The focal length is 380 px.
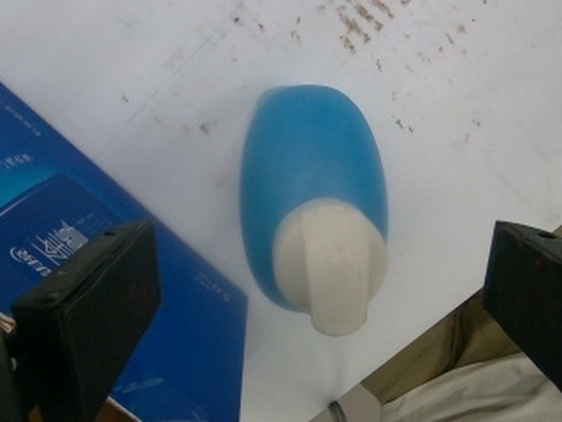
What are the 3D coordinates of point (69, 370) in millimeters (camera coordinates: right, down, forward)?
(-35, 26, 63)

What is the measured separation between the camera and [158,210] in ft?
0.959

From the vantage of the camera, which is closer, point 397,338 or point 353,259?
point 353,259

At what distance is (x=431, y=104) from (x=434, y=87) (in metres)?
0.013

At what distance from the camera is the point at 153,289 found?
98 millimetres

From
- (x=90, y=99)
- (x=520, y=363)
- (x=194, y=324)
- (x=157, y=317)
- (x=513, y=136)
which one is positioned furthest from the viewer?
(x=520, y=363)

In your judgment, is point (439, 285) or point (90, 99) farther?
point (439, 285)

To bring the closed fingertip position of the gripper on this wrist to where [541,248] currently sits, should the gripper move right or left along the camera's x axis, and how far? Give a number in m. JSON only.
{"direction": "right", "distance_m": 0.044}

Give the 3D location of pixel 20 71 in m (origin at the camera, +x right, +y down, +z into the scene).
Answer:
(-0.178, -0.095, 0.259)

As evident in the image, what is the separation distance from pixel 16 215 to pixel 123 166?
11.2 centimetres

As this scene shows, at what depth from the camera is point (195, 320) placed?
0.229 meters

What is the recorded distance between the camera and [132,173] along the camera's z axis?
0.283 metres

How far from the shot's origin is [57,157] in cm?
24.1

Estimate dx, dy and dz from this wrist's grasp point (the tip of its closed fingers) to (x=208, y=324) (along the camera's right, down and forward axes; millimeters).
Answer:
(-55, 63, 123)

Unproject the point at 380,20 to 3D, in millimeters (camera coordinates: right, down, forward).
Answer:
(69, -133, 265)

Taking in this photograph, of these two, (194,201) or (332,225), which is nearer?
(332,225)

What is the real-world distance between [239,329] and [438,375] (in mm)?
341

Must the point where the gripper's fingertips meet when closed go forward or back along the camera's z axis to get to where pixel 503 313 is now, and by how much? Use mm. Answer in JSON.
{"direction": "back", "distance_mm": 22}

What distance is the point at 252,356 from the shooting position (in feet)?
1.105

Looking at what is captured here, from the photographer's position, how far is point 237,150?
28.4 centimetres

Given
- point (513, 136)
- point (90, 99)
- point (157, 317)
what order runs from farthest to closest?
point (513, 136) → point (90, 99) → point (157, 317)

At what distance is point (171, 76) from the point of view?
0.266 metres

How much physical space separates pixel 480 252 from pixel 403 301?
0.256 feet

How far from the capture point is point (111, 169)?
281 millimetres

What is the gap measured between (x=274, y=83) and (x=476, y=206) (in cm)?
19.1

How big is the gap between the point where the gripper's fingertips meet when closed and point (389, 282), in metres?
0.235

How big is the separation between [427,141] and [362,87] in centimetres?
6.7
